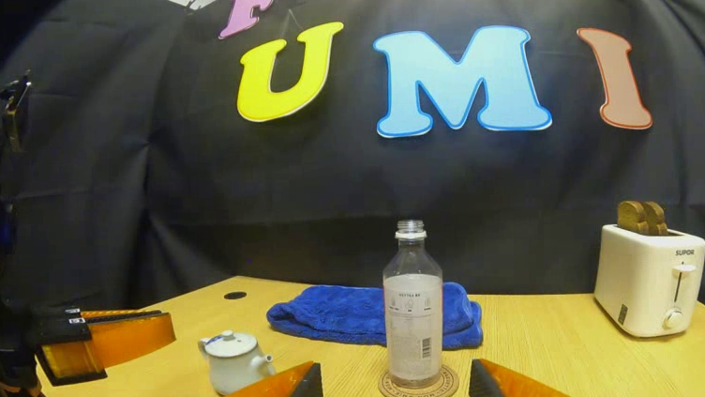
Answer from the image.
[INFO] distance between point (565, 129) and point (370, 59) (cm): 43.7
[INFO] lens-to-point (307, 292) distance (cm): 52.0
[INFO] point (565, 129) z distance from camera (cm): 44.2
[INFO] depth to point (320, 332) (cm): 39.2
[INFO] point (466, 223) distance to camera (cm): 53.3
[INFO] point (488, 330) depth estimate (cm): 35.9
[INFO] point (307, 292) ↔ point (488, 330) distance (cm): 32.4
